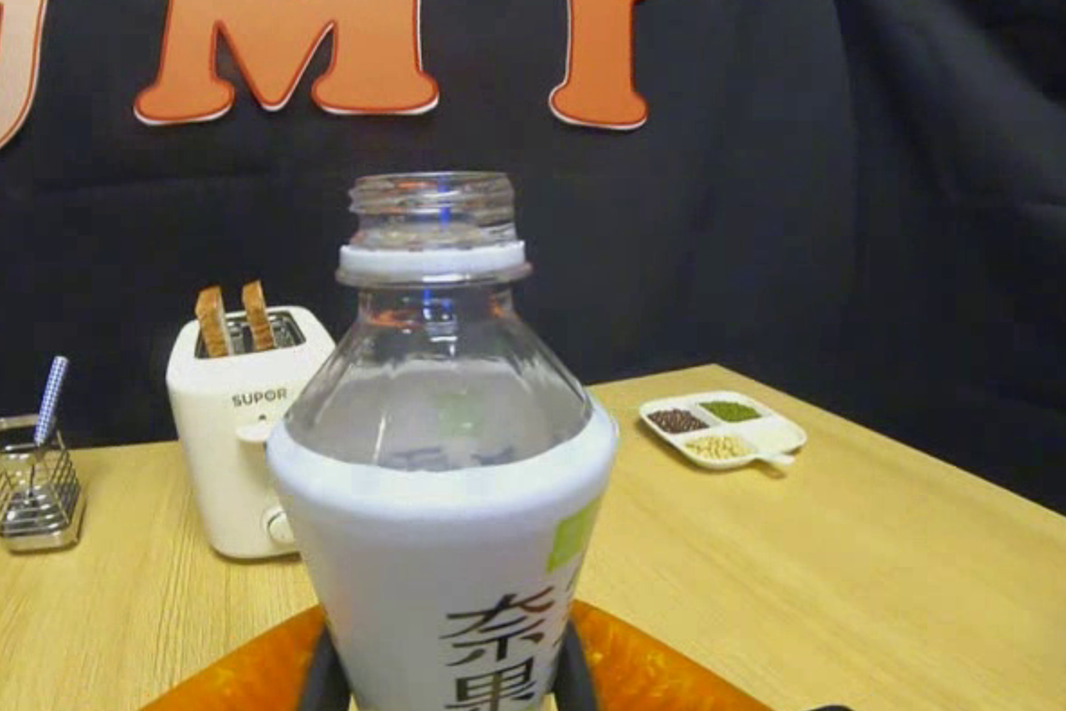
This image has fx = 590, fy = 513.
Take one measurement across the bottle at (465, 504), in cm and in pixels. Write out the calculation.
Real size: about 5.3 cm
Edges: (270, 467), (592, 529)
Apparent size = sqrt((592 - 270)^2 + (529 - 467)^2) = 328 px
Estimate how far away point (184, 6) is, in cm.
48.4
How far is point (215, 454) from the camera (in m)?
0.339
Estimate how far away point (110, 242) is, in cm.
54.4
